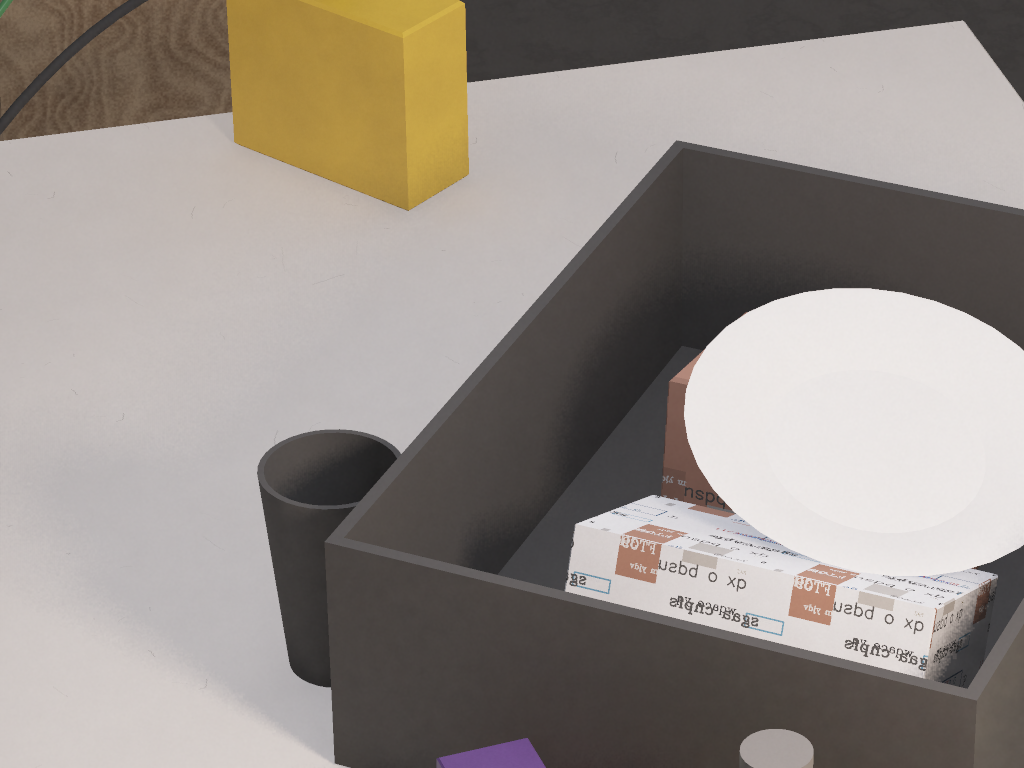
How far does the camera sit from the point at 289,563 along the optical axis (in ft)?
6.442

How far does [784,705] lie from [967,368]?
0.879ft

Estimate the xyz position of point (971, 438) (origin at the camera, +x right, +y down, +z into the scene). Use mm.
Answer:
(213, 25, 2004)

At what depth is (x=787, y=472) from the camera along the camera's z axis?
6.489 ft

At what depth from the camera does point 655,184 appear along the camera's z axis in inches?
85.06

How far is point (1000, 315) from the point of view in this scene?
215.6 centimetres

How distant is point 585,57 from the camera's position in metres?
3.877

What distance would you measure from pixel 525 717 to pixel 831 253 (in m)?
0.394

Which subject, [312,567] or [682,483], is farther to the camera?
[682,483]

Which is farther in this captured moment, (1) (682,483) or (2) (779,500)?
(1) (682,483)

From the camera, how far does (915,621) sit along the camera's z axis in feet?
6.143

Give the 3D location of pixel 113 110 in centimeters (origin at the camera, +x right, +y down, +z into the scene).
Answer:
(-30.6, -21.0, 331.7)

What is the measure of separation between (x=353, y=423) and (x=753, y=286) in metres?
0.216

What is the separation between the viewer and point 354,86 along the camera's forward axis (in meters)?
2.365

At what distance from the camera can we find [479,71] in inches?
151.84

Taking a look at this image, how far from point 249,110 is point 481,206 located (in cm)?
14.9

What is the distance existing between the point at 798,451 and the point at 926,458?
6.0 centimetres

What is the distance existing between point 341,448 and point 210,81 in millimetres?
1365

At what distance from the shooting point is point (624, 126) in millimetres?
2463

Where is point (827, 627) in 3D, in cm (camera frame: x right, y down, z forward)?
(13.8, 10.6, 188.8)
